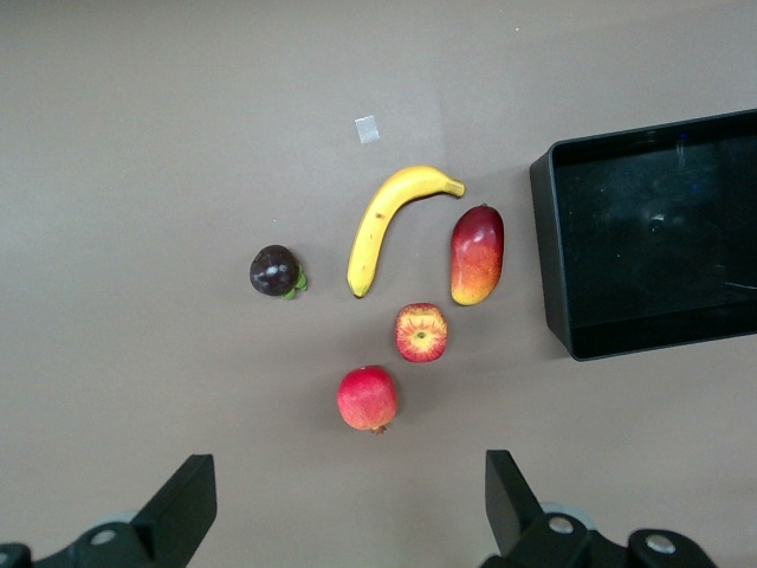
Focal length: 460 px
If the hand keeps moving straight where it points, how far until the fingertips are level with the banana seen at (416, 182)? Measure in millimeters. 394 mm ahead.
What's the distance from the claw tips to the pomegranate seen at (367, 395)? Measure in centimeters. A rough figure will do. Roughly 39 cm.
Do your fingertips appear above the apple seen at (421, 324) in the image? No.
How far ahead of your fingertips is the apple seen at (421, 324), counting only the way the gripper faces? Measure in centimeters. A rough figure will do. Around 39 cm to go.
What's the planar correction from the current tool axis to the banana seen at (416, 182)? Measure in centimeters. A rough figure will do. In gripper coordinates, pointing the fingers straight at the banana seen at (416, 182) calls for a shift of 5 cm to the right and 15 cm up.
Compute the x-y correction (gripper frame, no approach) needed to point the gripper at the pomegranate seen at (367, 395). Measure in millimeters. It's 8 mm to the left and 100 mm down.
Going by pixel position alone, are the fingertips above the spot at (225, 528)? Yes.
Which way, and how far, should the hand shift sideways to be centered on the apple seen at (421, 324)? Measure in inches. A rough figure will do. Looks like 2 in to the right.
